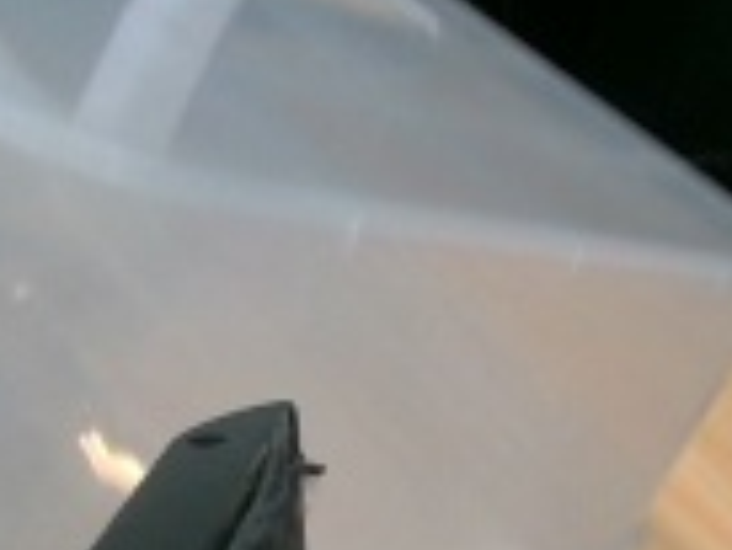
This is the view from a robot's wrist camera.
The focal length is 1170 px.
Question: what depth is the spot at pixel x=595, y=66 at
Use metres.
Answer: 1.86 m

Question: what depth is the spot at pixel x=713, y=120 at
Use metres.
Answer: 1.76 m

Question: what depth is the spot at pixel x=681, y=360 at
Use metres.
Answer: 0.20 m

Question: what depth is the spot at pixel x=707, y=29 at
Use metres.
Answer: 1.71 m

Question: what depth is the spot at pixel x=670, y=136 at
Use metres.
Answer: 1.82 m

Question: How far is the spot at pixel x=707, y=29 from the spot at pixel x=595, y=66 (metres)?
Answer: 0.20 m

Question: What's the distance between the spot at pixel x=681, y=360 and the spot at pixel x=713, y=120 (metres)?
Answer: 1.66 m

